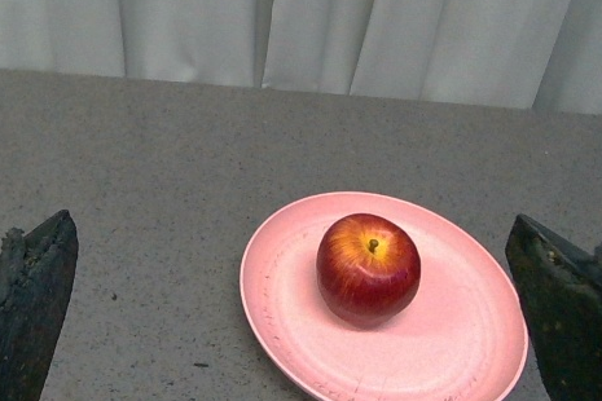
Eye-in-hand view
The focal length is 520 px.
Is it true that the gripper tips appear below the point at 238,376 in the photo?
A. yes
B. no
B.

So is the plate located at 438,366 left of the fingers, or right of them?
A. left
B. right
B.

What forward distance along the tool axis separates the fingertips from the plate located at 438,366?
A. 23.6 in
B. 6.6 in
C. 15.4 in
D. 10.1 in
B.

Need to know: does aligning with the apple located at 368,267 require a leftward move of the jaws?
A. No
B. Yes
A.

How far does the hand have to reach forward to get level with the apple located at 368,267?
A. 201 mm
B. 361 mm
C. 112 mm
A.

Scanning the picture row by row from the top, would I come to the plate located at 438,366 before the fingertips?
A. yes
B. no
B.

